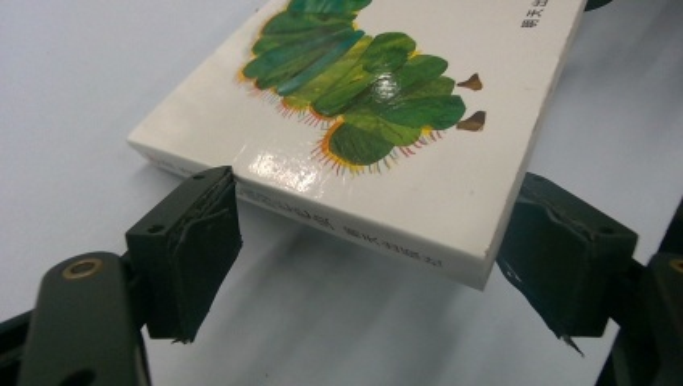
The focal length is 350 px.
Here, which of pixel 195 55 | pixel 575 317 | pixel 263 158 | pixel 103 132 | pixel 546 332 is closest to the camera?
pixel 575 317

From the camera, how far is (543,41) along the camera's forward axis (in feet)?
0.320

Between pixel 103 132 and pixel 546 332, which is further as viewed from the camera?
pixel 103 132

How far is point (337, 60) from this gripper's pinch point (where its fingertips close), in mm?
49

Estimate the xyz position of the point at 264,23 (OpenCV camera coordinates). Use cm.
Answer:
(-3.4, -7.5, 15.3)

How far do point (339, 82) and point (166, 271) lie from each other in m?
0.073

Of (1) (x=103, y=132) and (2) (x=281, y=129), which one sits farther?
(1) (x=103, y=132)

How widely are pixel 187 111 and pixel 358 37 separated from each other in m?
0.066

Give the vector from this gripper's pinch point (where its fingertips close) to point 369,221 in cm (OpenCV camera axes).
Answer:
(-0.3, 0.5, -2.9)

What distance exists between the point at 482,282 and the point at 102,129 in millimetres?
157

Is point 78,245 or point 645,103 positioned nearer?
point 78,245

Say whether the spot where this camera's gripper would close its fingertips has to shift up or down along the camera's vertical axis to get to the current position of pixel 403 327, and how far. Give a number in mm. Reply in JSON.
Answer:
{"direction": "down", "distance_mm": 45}

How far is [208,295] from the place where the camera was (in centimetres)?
8.4

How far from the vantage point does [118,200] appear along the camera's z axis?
13.5 centimetres

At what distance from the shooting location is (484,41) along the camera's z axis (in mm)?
103

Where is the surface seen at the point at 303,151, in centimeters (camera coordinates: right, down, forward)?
(-1.1, -1.1, 9.7)

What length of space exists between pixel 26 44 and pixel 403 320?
0.684 ft

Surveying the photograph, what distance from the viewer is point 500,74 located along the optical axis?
0.312ft

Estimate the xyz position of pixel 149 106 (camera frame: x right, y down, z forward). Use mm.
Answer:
(-85, -38, 153)

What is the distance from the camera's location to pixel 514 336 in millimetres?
123

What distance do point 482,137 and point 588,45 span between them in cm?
15.4

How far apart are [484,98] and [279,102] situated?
6.1cm

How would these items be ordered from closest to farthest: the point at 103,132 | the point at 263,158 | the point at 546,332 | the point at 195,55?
the point at 263,158 < the point at 546,332 < the point at 103,132 < the point at 195,55

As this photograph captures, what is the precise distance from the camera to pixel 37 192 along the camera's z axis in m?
0.134

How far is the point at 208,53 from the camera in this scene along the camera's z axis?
16.7 cm

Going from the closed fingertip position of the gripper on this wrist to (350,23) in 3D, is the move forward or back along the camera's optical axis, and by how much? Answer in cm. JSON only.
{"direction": "forward", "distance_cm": 2.1}

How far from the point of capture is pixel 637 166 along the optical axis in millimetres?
156
